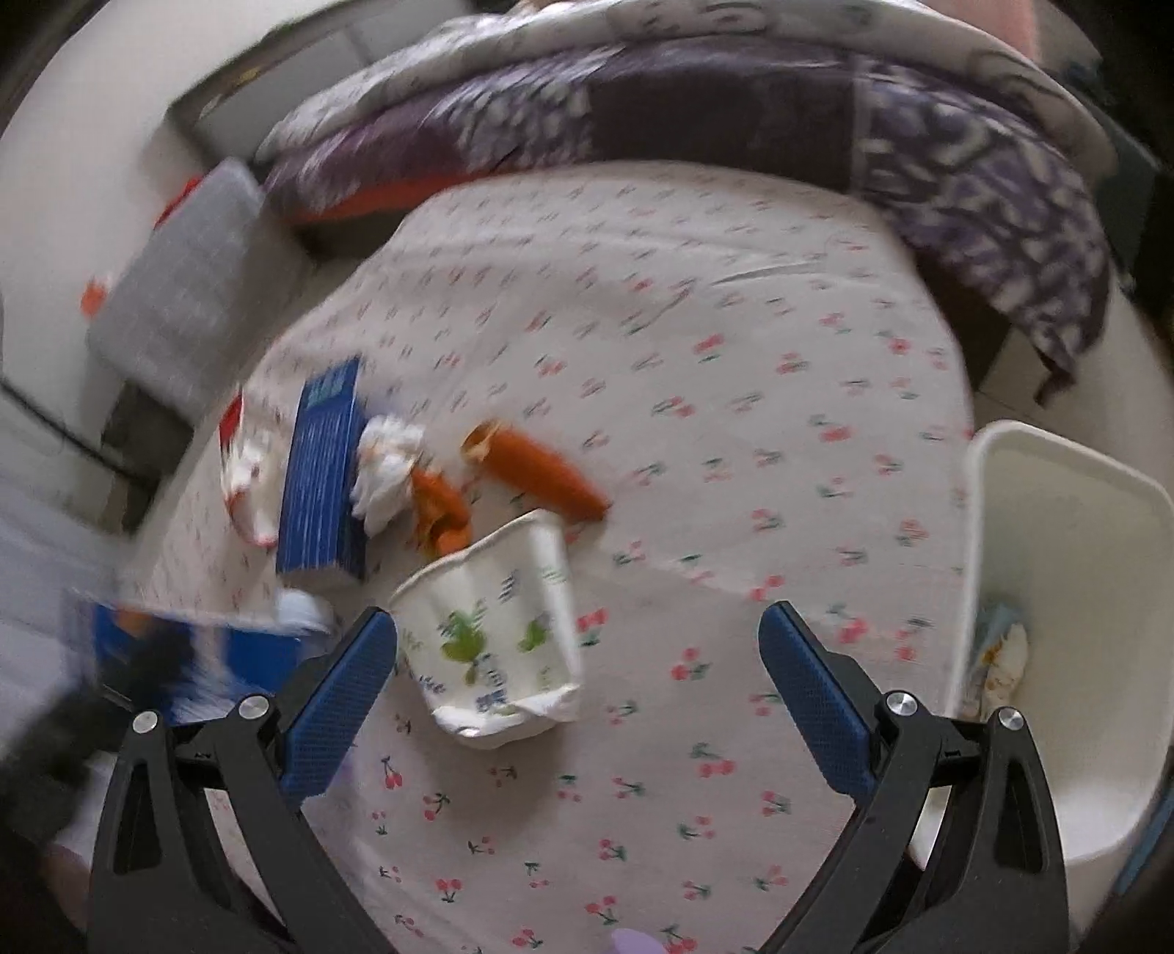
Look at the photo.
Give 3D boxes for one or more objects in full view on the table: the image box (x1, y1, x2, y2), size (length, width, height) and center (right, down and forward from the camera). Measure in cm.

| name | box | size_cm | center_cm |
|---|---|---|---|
| crumpled white tissue | [351, 415, 423, 537] | [6.3, 3.2, 3.4] | [-10.3, 0.0, 22.9] |

